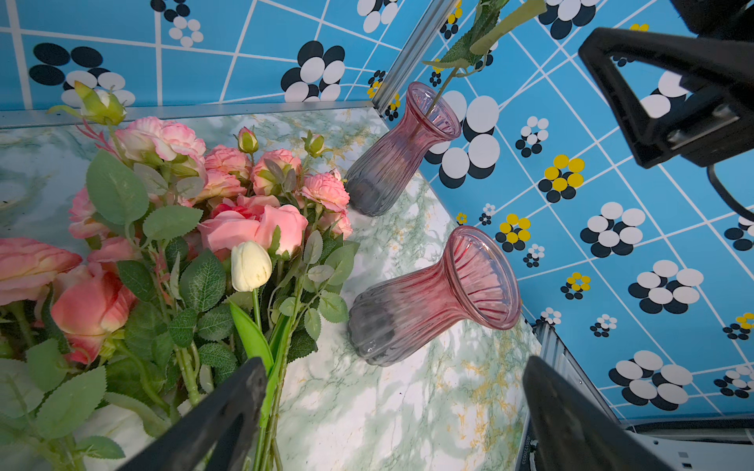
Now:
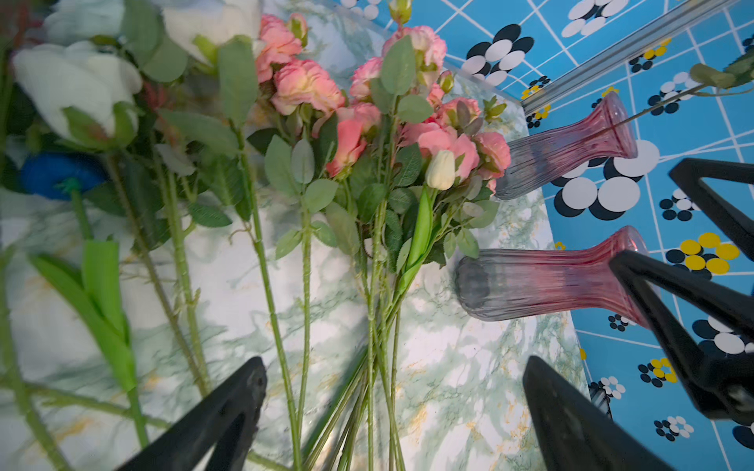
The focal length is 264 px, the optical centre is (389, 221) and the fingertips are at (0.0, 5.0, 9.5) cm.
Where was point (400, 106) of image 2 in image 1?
[148, 229]
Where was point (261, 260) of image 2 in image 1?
out of view
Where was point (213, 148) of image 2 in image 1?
out of view
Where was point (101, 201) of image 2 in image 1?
out of view
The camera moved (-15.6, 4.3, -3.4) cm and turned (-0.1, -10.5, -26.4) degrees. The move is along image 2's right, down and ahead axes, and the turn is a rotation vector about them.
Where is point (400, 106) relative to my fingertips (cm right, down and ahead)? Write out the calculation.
Same point in image 1: (148, 229)
Lens distortion: small
Corrected for the turn = (148, 229) rotated by (0.1, 10.5, 26.4) degrees = (241, 143)
Parallax in x = 241 − 400 = -159 px
Pixels from centre = 241 − 389 = -148 px
Depth = (focal length × move right − pixels from centre × move ahead) ÷ parallax = (264 × (-15.6) − (-148) × (-3.4)) ÷ (-159) = (-4118.4 − 503.2) ÷ (-159) = -4621.6 ÷ (-159) = 29.1 cm
Right of the camera ≈ 1.2 cm
Down from the camera ≈ -11.9 cm
Offset = (right, down, depth) − fingertips = (1.2, -11.9, 29.1) − (0.0, 5.0, 9.5) = (1.2, -16.9, 19.6) cm
Between the fingers? no
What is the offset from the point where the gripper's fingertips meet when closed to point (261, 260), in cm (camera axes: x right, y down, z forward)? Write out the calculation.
Same point in image 1: out of view, so can't triangulate
Depth by eye ≈ 22.5 cm
Right of the camera ≈ -10.9 cm
Down from the camera ≈ 3.1 cm
Offset = (right, down, depth) − fingertips = (-10.9, 3.1, 22.5) − (0.0, 5.0, 9.5) = (-10.9, -1.9, 13.0) cm
Between the fingers? no
